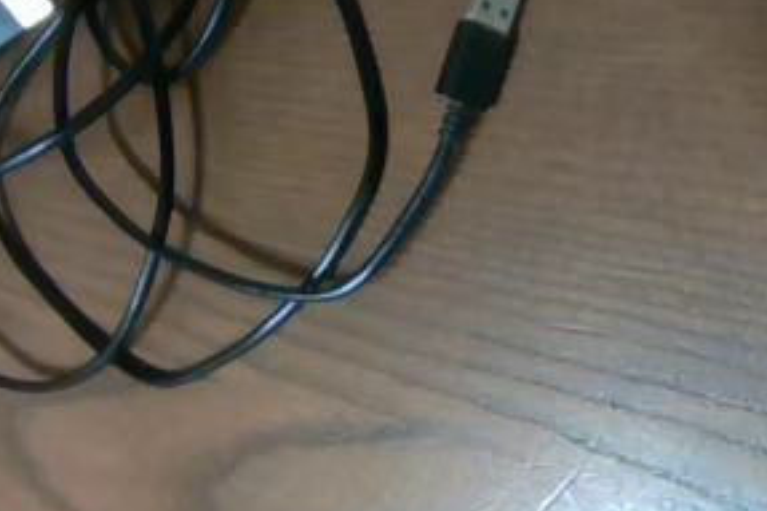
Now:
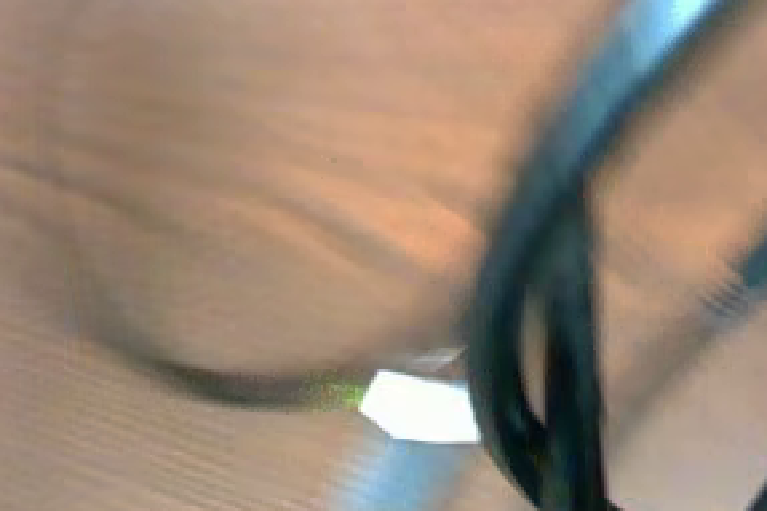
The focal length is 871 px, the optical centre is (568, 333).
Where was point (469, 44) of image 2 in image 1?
out of view
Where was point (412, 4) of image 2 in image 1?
out of view
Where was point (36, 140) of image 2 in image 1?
out of view
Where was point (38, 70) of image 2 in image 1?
out of view
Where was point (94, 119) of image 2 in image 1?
out of view
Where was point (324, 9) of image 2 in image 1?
out of view
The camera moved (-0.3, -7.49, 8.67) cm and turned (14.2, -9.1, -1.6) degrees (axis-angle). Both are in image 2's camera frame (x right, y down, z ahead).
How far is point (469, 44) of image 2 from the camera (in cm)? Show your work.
Same point in image 1: out of view, so can't triangulate
Depth: about 22.3 cm
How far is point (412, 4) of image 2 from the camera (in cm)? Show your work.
Same point in image 1: out of view, so can't triangulate
Depth: about 23.5 cm
